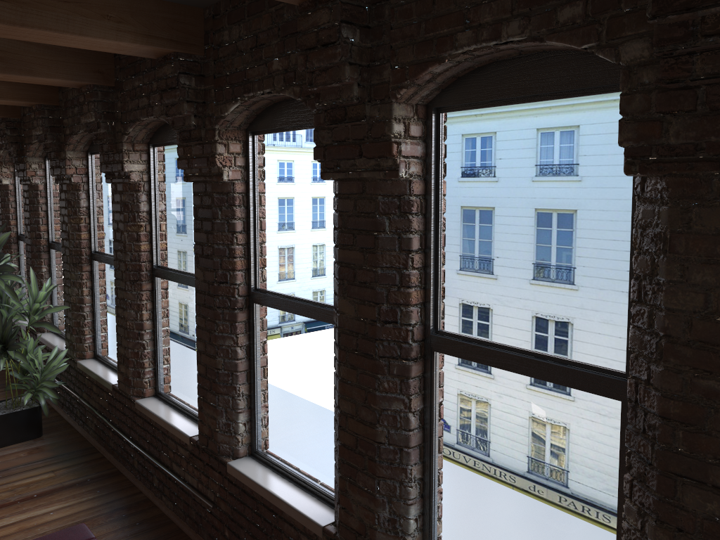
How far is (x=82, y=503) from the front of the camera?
15.3ft

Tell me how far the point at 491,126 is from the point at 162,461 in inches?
140

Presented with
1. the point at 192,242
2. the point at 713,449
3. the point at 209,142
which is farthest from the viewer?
the point at 192,242

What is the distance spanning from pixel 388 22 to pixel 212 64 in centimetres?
145

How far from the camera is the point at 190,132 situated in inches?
147

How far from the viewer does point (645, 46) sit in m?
1.71

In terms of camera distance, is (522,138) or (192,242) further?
(192,242)

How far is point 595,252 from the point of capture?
2.11m

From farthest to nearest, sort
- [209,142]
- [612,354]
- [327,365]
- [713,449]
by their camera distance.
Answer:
[209,142] > [327,365] > [612,354] > [713,449]

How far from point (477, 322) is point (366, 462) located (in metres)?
0.85

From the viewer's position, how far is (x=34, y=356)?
5950 millimetres

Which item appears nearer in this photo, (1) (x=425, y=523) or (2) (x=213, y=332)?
(1) (x=425, y=523)

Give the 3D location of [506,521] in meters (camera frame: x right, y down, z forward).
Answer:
(0.57, 1.09, 2.43)

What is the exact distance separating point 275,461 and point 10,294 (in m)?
3.27

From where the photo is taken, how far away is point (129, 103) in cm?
454

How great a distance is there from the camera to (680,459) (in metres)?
1.75

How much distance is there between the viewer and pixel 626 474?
196cm

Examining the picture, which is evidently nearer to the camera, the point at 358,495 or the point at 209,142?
the point at 358,495

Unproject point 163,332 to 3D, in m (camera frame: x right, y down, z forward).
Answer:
(-1.53, 0.71, 4.84)

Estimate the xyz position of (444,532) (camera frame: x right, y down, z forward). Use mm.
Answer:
(363, 1259, 2690)

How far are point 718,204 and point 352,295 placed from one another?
1552mm

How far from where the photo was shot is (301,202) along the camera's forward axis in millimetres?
3389

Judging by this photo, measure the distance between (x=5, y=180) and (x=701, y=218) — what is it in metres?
8.49
